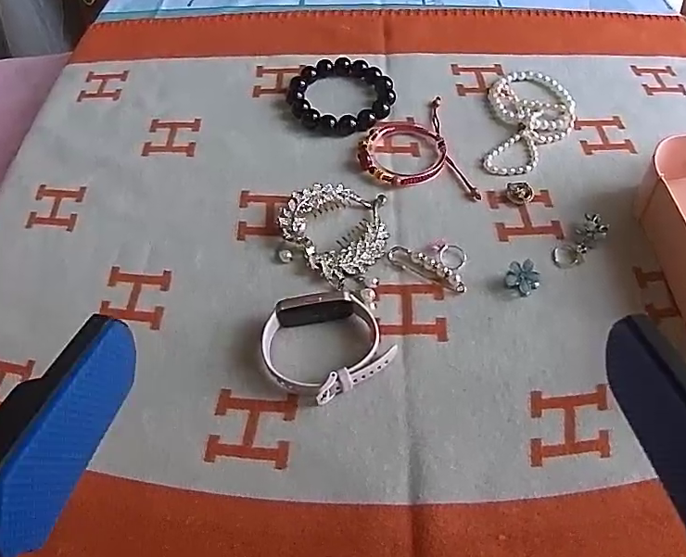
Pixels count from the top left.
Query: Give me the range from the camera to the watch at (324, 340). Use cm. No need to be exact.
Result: 34 cm.
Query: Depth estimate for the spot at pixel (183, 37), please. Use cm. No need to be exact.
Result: 52 cm.
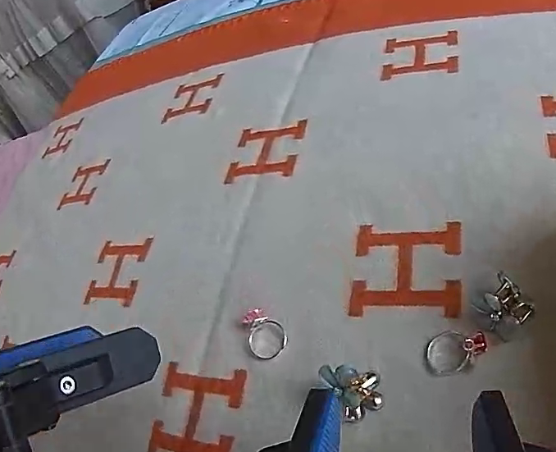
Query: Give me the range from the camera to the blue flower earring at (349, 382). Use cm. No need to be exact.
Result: 18 cm.
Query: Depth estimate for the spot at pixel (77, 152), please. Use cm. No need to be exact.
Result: 42 cm.
